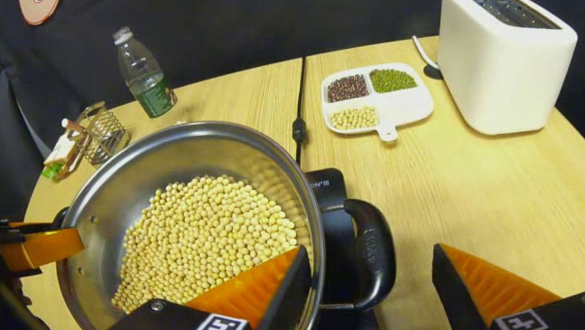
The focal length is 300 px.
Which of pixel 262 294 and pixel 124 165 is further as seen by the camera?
pixel 124 165

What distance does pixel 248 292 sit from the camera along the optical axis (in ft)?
0.352

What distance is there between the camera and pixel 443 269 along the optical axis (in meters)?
0.113

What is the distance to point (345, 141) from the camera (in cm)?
33.7

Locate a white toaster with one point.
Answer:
[506,57]

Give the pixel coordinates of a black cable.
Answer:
(301,101)

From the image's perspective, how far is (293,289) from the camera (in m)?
0.115

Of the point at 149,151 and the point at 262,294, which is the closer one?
the point at 262,294

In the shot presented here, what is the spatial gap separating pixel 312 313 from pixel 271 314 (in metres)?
0.040

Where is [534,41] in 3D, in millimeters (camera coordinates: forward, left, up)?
(174, -205, 124)

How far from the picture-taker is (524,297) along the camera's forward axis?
70 mm

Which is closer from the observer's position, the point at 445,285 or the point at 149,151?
the point at 445,285

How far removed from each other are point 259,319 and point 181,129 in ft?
0.685

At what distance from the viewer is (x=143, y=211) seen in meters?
0.261

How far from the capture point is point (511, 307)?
6.7 cm

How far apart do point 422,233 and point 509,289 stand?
0.163 meters

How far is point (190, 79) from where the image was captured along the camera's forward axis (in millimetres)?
653

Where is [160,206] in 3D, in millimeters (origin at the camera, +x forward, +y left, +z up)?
(259, 127, -44)

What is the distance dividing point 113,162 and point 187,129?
3.43 inches

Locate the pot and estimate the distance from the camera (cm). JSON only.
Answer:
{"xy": [167, 158], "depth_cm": 26.4}
